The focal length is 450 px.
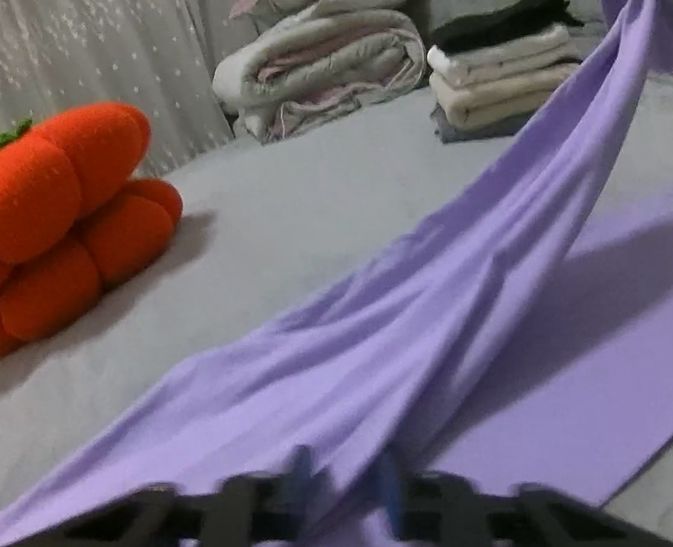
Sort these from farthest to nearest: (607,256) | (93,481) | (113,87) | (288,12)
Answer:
(113,87) > (288,12) > (607,256) > (93,481)

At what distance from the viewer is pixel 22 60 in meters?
1.806

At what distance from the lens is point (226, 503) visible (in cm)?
8.3

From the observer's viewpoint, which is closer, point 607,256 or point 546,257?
point 546,257

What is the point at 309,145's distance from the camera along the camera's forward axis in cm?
87.1

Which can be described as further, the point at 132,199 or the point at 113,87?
the point at 113,87

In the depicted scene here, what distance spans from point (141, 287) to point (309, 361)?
12.90 inches

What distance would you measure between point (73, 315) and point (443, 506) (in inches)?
19.89

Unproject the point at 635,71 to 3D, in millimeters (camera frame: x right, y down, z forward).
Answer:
(149, -111, 178)

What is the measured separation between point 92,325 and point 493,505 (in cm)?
45.3

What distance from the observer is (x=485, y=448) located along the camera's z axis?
0.493 ft

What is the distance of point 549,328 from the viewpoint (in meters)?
0.195

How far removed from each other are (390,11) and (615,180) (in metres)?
1.013

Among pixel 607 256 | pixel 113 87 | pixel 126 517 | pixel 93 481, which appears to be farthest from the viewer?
pixel 113 87

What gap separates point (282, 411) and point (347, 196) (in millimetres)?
333

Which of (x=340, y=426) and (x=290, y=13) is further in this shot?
(x=290, y=13)

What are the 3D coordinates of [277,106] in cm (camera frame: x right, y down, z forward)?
(-14.8, -42.6, 109.0)

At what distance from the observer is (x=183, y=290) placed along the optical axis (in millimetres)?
410

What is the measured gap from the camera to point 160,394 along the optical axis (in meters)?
0.218

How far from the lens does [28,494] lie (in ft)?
0.611

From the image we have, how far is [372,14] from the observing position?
107.6 centimetres

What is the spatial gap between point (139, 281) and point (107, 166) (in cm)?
13.9

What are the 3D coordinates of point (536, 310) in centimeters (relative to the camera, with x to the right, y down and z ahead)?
(9.9, 1.6, 21.0)
